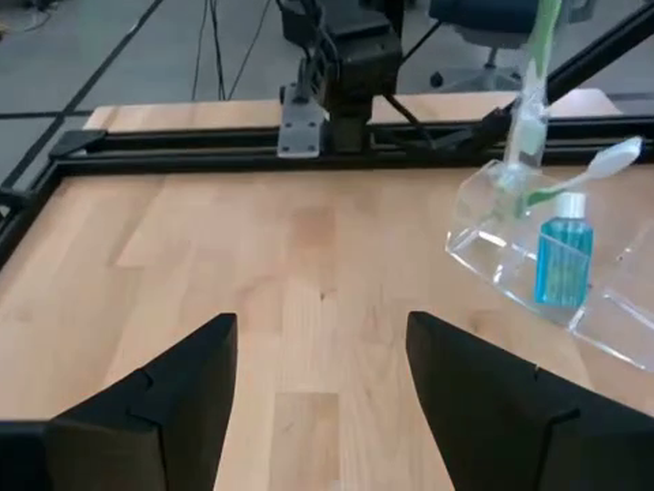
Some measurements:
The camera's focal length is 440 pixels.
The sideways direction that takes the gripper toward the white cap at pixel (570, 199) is right.
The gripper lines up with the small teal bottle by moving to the right.
